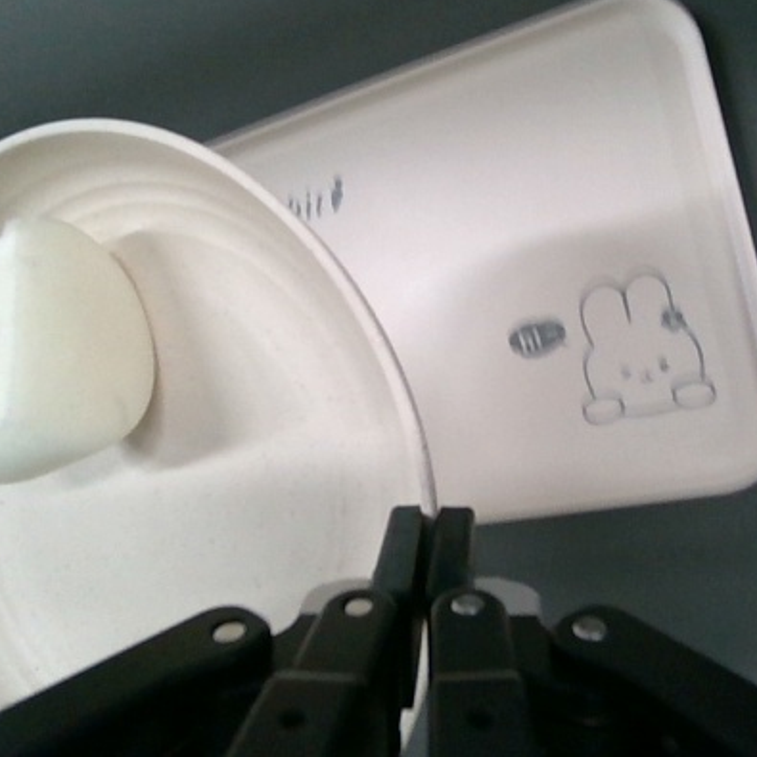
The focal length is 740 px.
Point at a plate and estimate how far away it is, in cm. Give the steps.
Location: (526, 196)
Edges: (444, 54), (617, 505)
Apparent size = sqrt((617 - 444)**2 + (505 - 54)**2) = 483 px
Real size ~ 22.6 cm
Depth = focal length * real size / apparent size = 740 * 22.6 / 483 = 34.6 cm
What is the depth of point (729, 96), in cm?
31.4
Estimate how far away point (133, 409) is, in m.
0.194
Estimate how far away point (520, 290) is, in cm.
34.4
